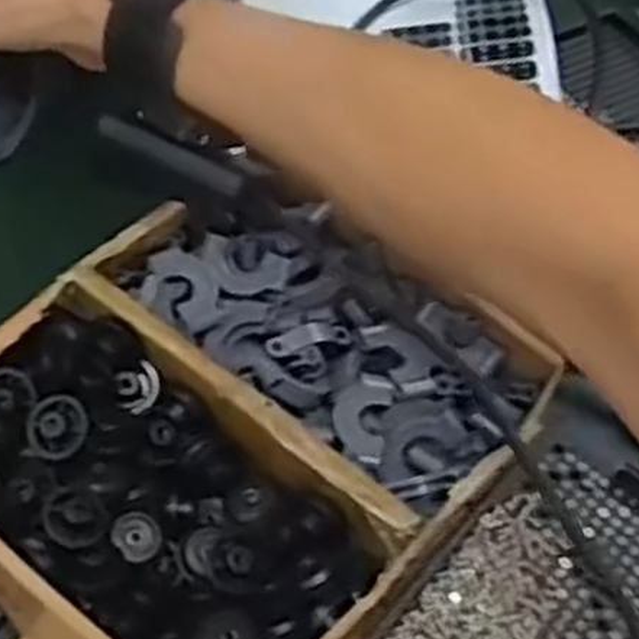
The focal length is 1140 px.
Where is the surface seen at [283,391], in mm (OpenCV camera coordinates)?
(-15, 28, 448)

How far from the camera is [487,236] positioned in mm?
326

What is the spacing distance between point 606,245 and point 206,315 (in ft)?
0.647

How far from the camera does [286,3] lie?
0.630 meters

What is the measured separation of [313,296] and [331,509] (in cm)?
9.4

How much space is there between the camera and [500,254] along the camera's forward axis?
324 millimetres

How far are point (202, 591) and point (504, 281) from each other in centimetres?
17.0

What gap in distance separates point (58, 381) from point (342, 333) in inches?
4.66

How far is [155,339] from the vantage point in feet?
1.403

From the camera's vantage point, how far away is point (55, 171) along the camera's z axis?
575mm

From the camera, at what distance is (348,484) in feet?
1.332

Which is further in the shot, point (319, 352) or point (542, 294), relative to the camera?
point (319, 352)

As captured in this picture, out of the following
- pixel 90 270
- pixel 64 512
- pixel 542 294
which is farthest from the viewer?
pixel 90 270

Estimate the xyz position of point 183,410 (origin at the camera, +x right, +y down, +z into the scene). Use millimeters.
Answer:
(-53, 35, 437)

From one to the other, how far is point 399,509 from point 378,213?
110 millimetres

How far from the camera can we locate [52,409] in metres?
0.417

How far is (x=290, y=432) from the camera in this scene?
1.357 feet

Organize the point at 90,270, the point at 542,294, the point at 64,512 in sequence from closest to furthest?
the point at 542,294
the point at 64,512
the point at 90,270

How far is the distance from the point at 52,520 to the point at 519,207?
0.197m

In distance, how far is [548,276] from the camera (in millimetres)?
316

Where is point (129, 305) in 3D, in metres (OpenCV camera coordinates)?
(-0.074, -0.006, 0.438)

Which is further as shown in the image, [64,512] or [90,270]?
[90,270]
